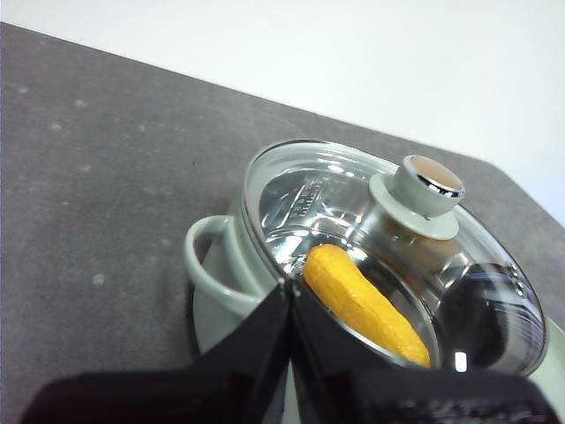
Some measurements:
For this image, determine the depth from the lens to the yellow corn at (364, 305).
30.9 centimeters
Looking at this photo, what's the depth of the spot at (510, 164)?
112.7 centimeters
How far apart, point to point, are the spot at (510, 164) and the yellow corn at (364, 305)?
101.3 centimeters
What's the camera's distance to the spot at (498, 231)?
74.8 centimeters
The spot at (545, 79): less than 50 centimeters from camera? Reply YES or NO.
NO
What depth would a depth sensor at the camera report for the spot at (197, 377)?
5.6 centimeters
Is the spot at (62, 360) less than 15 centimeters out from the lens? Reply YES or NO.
NO
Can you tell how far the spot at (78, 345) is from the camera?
28.4 centimeters
